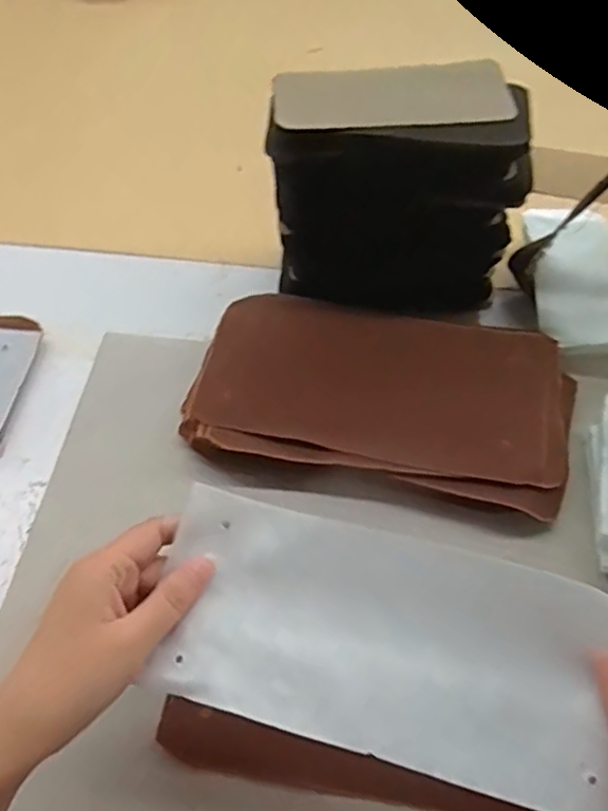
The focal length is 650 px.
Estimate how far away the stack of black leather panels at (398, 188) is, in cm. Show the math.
Edge pixels: (275, 186), (532, 186)
Physical size ≈ 20.6 cm
Size in pixels = 532 - 275 = 257 px
Distance from the camera = focal length · physical size / size in pixels = 650 · 20.6 / 257 = 52.1 cm
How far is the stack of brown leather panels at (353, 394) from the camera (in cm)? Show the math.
Edge pixels: (205, 354), (568, 434)
Physical size ≈ 28.5 cm
Size in pixels = √((568 - 205)² + (434 - 354)²) = 372 px
Distance from the camera = focal length · physical size / size in pixels = 650 · 28.5 / 372 = 49.8 cm
